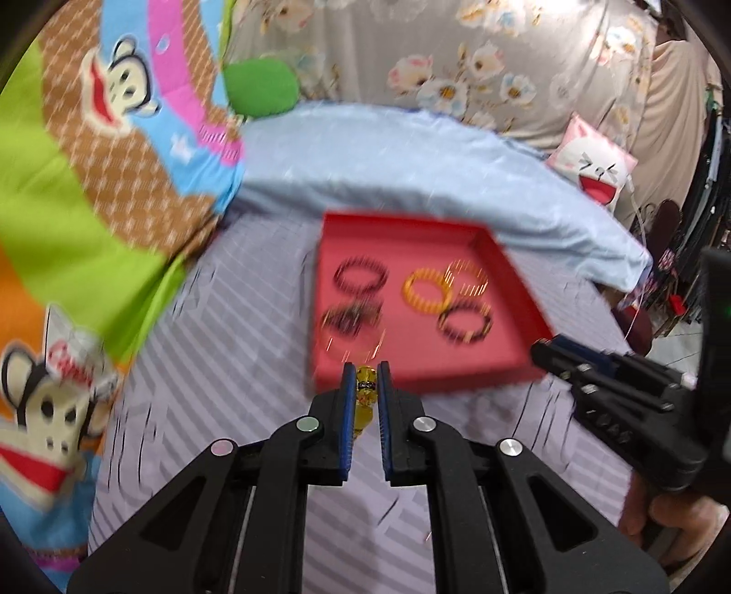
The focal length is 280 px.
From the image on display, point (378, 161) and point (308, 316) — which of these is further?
point (378, 161)

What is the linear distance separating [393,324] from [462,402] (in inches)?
4.34

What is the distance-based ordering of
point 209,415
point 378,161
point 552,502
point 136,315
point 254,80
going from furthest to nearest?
point 254,80 > point 378,161 > point 136,315 > point 209,415 > point 552,502

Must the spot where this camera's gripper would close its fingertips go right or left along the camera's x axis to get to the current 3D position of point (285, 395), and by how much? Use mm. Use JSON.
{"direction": "left", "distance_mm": 70}

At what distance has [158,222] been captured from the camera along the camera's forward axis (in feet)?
1.026

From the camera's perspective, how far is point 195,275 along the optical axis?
31.6 centimetres

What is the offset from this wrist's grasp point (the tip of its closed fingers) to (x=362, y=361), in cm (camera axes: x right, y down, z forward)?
(-0.3, 2.6, 13.2)

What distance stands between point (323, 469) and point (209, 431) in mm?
192

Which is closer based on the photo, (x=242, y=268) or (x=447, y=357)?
(x=447, y=357)

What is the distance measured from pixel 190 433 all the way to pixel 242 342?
10.7cm

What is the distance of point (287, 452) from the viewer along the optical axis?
0.199ft

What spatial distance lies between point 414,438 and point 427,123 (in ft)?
3.827

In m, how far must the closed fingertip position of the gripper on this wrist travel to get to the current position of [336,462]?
0.069

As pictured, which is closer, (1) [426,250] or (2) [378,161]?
(1) [426,250]

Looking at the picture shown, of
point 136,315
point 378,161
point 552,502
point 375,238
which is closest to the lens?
point 552,502

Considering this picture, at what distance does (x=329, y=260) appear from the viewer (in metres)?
0.358

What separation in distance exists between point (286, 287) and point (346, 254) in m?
0.095

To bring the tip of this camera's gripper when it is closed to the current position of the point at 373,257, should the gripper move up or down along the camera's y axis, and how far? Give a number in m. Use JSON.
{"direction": "up", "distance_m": 0.088}

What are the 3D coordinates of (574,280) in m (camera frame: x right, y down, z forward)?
(0.385, -0.030, 0.414)

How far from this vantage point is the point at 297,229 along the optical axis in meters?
0.406

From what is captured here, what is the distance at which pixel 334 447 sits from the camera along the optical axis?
6.8 centimetres

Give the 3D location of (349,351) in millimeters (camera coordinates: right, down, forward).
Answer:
(-16, 52, 269)

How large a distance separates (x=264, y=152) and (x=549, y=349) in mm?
614

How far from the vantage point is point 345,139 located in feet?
2.143

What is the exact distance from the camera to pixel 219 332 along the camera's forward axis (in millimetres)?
262

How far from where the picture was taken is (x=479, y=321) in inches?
12.37

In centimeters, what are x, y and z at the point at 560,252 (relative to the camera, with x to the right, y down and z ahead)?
(46.2, -10.5, 54.4)
